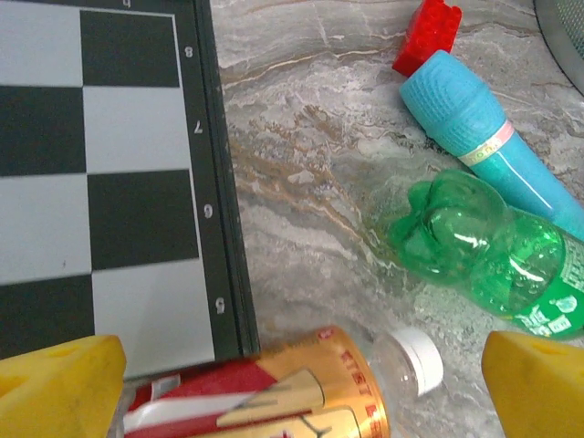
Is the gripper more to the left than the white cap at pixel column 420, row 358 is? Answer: Yep
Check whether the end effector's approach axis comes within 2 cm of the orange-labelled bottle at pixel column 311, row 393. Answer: Nope
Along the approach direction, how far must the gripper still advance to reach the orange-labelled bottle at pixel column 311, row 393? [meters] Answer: About 0.021 m
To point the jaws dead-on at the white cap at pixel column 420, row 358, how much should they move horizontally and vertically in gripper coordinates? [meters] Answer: Right 0.053 m; down 0.052 m
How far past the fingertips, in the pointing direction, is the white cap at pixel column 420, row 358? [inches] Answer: About 1.9 in
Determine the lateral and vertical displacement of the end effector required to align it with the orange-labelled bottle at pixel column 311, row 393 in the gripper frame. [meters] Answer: Right 0.004 m; down 0.042 m
